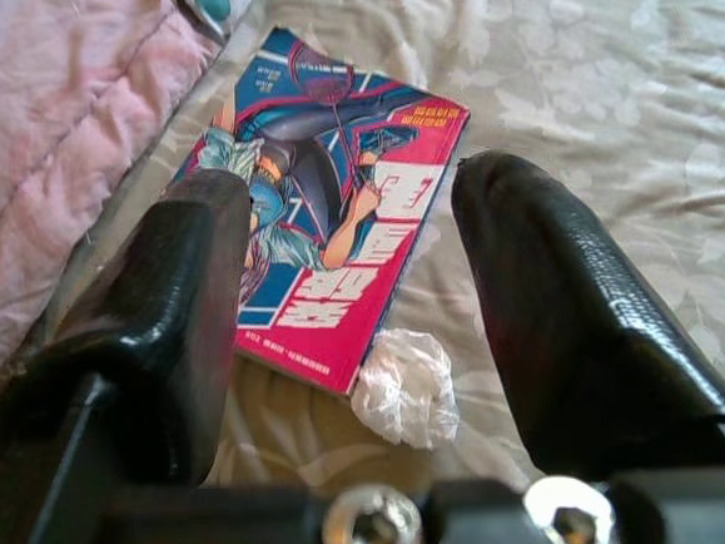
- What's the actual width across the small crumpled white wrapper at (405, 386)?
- 4.7 cm
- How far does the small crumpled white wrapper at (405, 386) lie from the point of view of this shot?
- 24.0 cm
